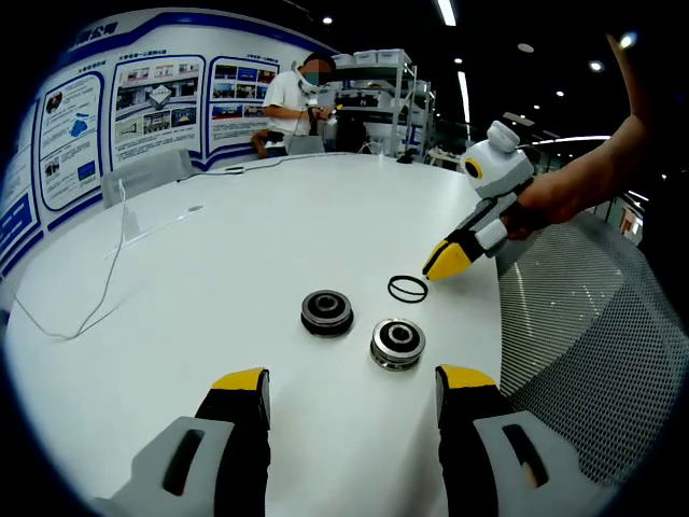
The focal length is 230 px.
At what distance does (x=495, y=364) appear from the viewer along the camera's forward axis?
6.21 inches

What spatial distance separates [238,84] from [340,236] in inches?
98.65

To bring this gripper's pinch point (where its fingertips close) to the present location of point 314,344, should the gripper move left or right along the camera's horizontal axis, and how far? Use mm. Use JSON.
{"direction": "left", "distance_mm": 32}

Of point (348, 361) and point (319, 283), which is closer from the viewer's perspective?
point (348, 361)

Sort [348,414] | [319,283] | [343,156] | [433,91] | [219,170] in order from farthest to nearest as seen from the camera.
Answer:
[433,91], [343,156], [219,170], [319,283], [348,414]

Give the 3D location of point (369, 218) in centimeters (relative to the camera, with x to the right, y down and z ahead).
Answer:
(3.6, -8.6, 41.7)

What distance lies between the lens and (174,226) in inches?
13.65

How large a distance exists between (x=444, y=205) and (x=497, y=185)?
38.5cm

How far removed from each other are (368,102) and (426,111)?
1493mm

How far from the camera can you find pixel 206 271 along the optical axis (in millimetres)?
240

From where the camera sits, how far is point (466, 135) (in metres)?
4.495

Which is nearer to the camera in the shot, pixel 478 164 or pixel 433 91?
pixel 478 164

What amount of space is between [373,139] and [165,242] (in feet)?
9.339

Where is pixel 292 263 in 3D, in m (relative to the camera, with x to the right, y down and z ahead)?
(-0.070, -0.002, 0.271)

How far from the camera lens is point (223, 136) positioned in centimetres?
180.8

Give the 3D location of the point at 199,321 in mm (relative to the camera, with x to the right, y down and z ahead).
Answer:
(-141, 53, 175)

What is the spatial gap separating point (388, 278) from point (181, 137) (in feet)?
7.452

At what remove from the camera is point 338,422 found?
120 mm

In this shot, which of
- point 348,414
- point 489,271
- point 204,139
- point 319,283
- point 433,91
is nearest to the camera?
point 348,414

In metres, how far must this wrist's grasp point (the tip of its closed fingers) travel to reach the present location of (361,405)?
0.040

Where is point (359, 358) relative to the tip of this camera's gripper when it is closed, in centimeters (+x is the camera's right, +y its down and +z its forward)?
(0.3, 1.4, 5.0)

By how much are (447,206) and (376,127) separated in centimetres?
259.1

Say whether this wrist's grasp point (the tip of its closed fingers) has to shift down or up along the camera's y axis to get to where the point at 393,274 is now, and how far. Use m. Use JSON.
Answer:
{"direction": "up", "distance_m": 0.047}

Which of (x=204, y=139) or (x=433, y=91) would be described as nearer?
(x=204, y=139)

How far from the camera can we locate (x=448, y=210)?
521 mm

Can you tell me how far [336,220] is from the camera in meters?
0.397

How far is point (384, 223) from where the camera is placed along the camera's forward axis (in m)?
0.403
